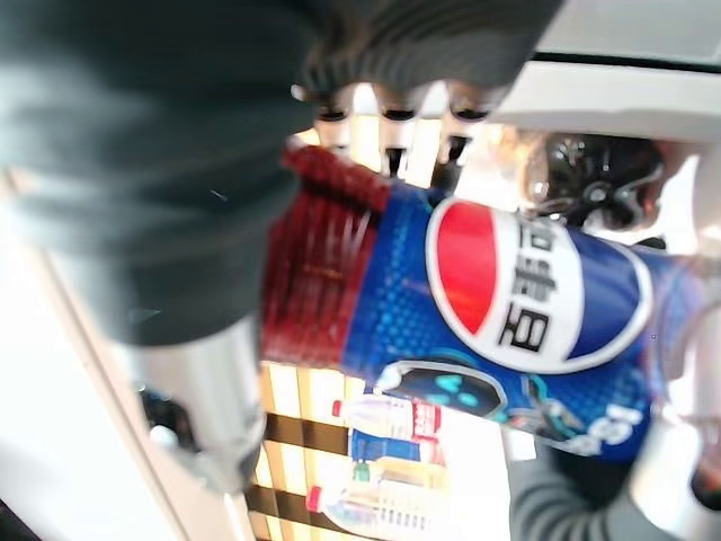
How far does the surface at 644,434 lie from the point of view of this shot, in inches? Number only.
3.5
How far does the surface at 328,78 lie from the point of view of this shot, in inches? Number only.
3.0
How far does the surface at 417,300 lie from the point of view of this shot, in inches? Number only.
3.5
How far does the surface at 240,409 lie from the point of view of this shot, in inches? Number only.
3.0
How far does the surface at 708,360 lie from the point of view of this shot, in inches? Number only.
3.0
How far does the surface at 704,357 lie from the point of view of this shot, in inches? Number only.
3.0
